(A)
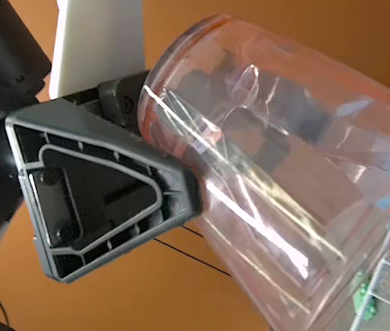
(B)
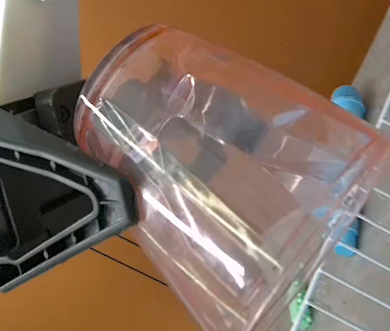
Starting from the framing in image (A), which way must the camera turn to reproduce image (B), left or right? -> right
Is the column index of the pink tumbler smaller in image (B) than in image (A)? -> yes
